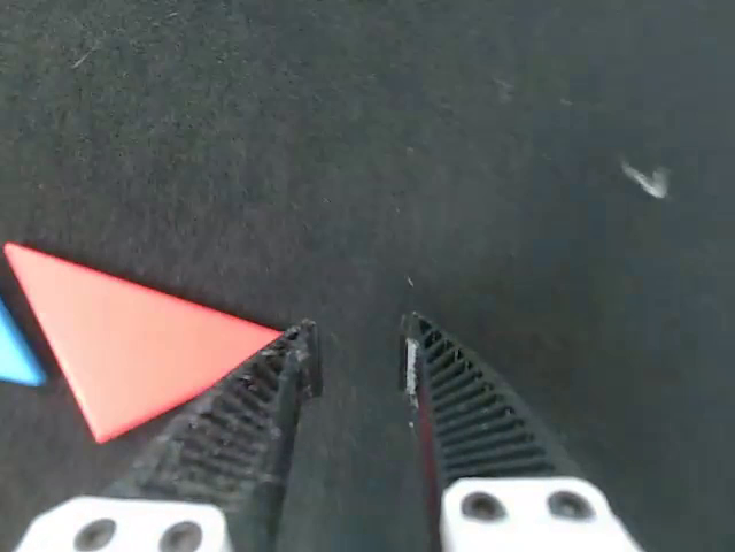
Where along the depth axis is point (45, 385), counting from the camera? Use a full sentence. Point (45, 385) appears at a camera distance of 16.7 cm.
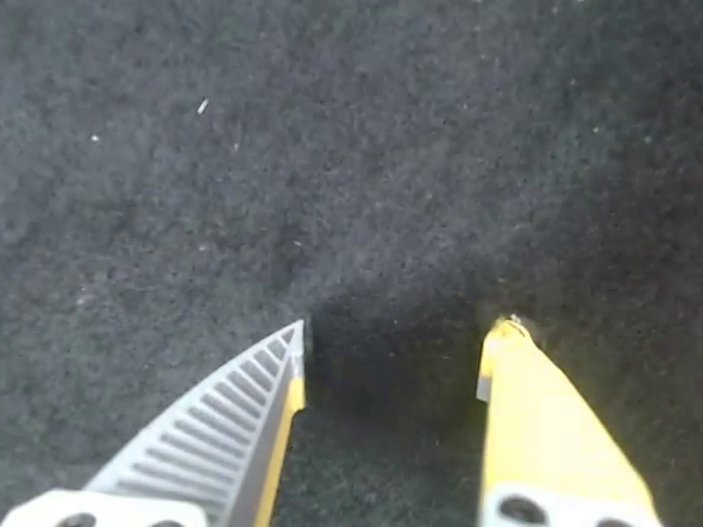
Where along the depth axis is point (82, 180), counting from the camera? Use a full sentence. Point (82, 180) appears at a camera distance of 11.7 cm.
